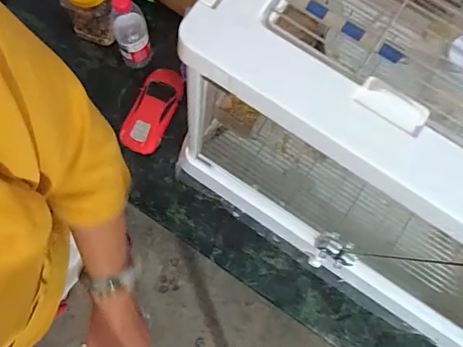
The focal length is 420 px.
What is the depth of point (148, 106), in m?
0.828
